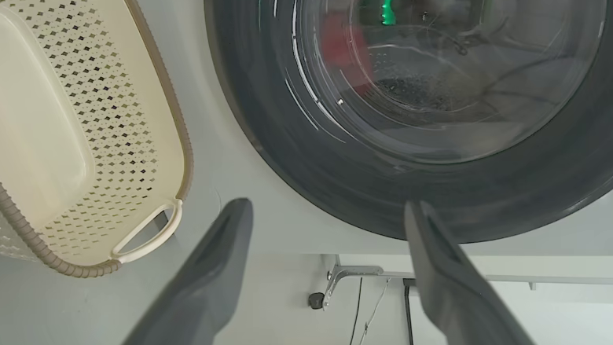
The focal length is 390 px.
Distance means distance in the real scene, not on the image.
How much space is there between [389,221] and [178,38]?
1.080 ft

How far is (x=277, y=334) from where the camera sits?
1.083m

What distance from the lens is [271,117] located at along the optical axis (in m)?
0.438

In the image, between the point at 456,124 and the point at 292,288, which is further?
the point at 292,288

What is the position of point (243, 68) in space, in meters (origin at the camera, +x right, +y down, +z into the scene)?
(-0.066, -0.109, 0.414)

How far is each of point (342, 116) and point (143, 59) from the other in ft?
0.783

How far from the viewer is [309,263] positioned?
53.88 inches

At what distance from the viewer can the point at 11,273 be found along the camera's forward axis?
1.447 ft

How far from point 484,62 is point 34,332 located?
0.602m

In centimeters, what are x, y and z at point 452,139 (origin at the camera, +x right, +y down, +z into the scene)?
(17.6, -3.9, 45.0)

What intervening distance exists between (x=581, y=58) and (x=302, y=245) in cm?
40.4

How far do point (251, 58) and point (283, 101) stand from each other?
0.058 m

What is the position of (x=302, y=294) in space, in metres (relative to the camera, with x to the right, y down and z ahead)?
(-0.011, 0.409, 1.280)

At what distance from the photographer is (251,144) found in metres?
0.496

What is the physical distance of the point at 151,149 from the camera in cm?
49.9

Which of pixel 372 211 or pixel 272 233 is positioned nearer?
pixel 372 211

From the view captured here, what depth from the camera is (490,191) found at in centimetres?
41.7

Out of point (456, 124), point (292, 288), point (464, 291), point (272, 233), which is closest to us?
point (464, 291)

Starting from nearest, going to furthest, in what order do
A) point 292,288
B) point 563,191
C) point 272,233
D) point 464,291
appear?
point 464,291
point 563,191
point 272,233
point 292,288

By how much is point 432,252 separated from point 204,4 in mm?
385

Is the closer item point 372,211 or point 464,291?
point 464,291

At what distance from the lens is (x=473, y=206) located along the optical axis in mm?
424

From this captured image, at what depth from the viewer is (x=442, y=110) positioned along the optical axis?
1.491 ft
